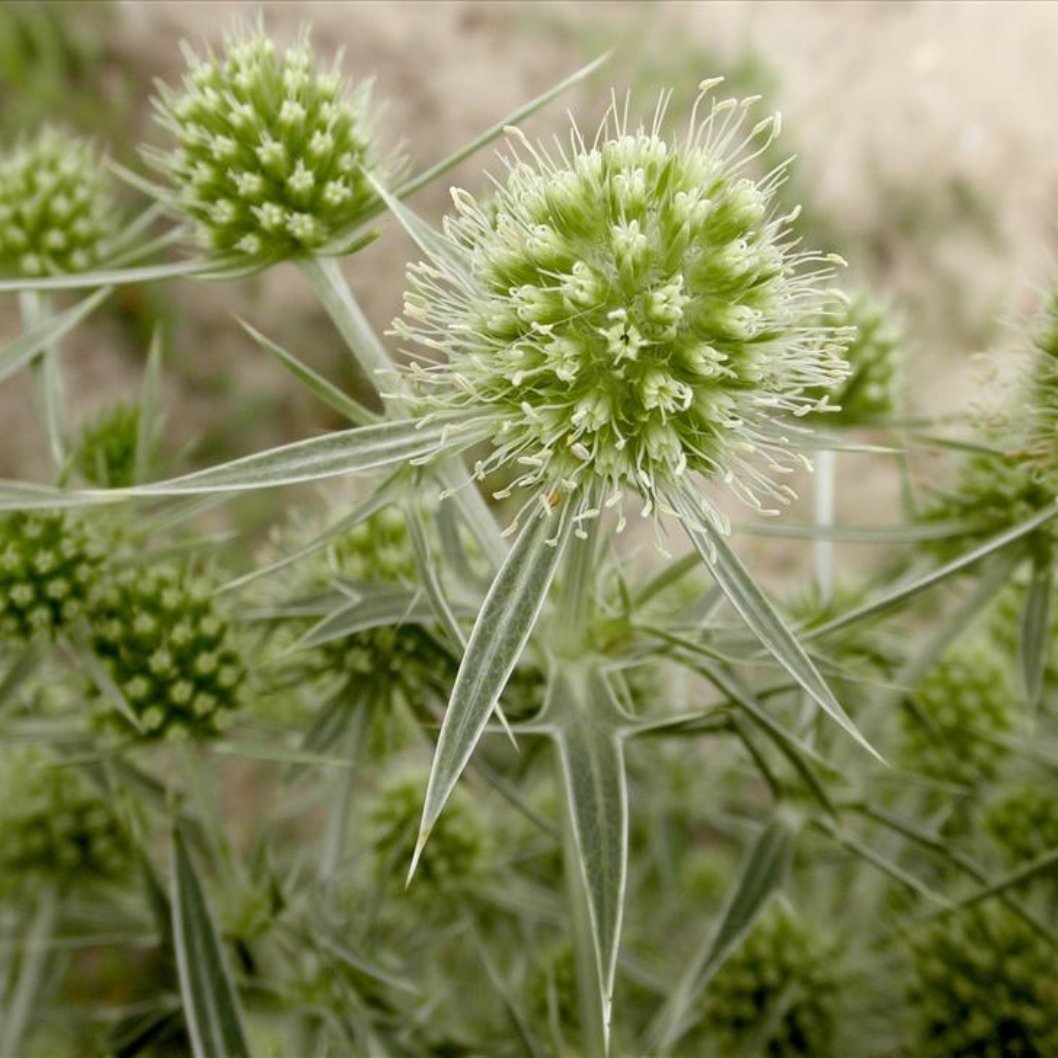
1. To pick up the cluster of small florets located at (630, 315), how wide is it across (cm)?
2
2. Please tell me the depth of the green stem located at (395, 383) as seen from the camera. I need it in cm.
9
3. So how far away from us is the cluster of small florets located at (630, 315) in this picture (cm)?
8
